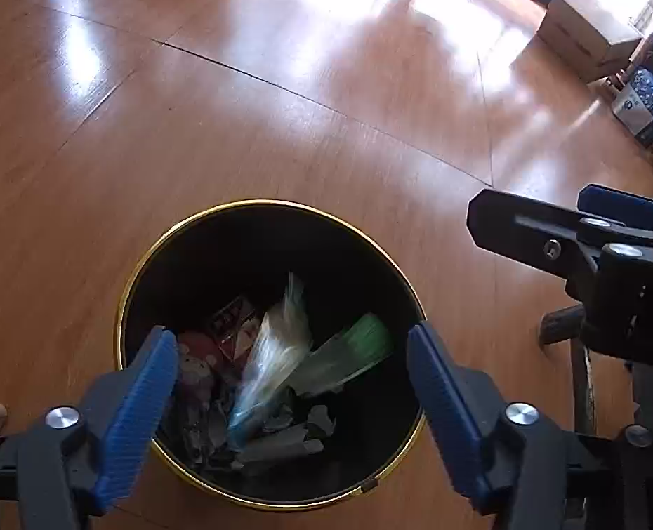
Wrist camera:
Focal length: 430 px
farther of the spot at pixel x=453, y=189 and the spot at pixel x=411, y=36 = The spot at pixel x=411, y=36.
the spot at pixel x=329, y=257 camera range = 41.0 cm.
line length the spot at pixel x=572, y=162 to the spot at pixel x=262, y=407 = 121.2 cm.
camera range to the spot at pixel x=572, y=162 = 117.9 cm.
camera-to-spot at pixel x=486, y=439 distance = 7.6 cm.
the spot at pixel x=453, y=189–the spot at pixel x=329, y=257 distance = 56.6 cm.
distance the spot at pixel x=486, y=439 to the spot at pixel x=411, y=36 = 136.1 cm.
